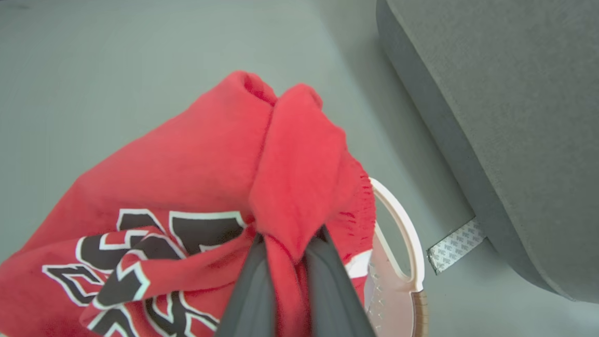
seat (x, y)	(x=515, y=116)
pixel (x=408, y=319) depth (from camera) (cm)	21
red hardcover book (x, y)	Red hardcover book not found
